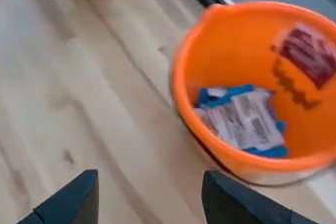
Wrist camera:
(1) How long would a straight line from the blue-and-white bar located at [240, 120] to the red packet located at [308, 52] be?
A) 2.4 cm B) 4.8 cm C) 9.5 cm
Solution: C)
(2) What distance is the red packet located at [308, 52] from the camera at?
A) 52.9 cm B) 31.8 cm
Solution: B)
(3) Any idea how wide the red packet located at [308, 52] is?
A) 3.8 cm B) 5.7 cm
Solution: A)
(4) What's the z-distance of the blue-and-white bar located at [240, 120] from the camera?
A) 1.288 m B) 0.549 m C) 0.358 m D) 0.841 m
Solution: C)
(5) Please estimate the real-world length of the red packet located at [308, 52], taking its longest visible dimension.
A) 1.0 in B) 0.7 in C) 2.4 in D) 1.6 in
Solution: C)
